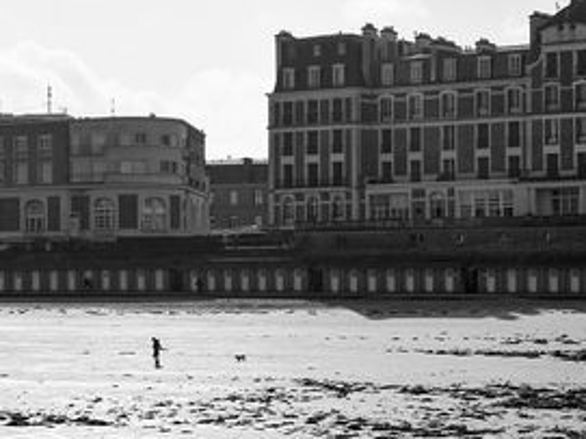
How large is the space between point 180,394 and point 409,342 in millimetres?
20746

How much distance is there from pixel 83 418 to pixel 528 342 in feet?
89.9

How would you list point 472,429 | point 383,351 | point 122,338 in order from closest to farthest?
point 472,429 < point 383,351 < point 122,338

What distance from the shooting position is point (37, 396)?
4530 cm

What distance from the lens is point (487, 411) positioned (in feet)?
130

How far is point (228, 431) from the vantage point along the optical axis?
3703 cm

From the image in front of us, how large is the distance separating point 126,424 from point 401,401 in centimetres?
754

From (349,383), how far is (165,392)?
204 inches

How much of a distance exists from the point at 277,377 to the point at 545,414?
41.5ft

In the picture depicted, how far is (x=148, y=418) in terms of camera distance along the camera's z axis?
39713 millimetres

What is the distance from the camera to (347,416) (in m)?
39.5

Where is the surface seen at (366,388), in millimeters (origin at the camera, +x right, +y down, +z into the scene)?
(1976, 4531, 46004)

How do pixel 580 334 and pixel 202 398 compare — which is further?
pixel 580 334

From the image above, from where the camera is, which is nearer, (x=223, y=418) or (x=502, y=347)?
(x=223, y=418)

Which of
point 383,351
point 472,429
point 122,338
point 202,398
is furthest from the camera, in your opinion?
point 122,338

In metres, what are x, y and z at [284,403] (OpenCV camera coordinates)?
(-0.21, 4.52, 42.19)

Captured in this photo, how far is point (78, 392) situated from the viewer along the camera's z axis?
152 ft

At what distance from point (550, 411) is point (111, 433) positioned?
1010 cm

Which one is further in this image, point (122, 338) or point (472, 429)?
point (122, 338)

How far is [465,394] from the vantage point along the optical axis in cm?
4359

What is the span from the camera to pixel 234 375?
51.3 meters

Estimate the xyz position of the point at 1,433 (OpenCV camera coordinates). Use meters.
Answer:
(-6.33, 4.64, 37.26)

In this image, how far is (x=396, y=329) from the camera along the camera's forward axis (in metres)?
73.8
